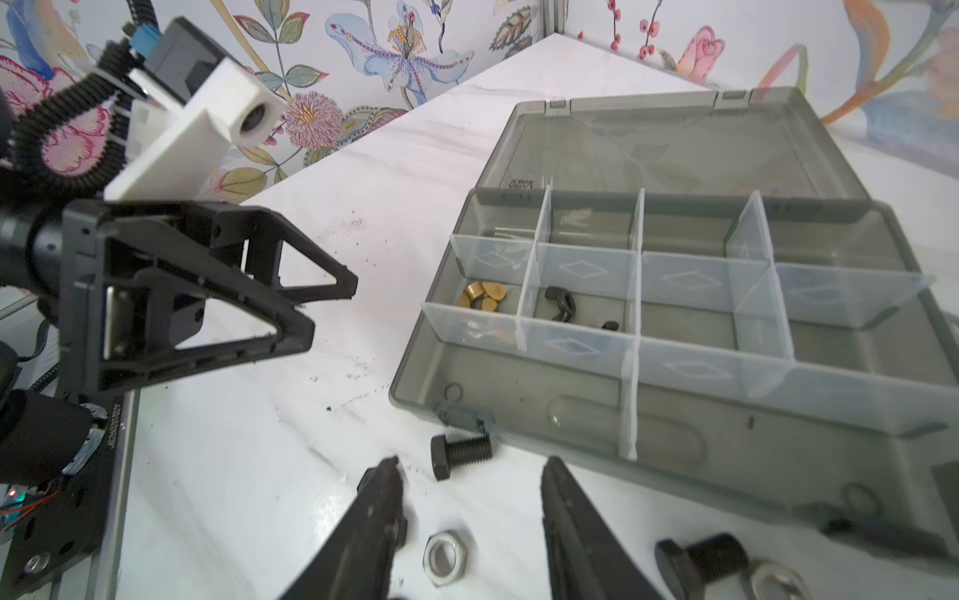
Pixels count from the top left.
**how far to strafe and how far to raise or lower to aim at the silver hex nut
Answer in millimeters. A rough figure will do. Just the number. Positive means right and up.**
-11, -147

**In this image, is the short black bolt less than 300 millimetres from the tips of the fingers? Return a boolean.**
true

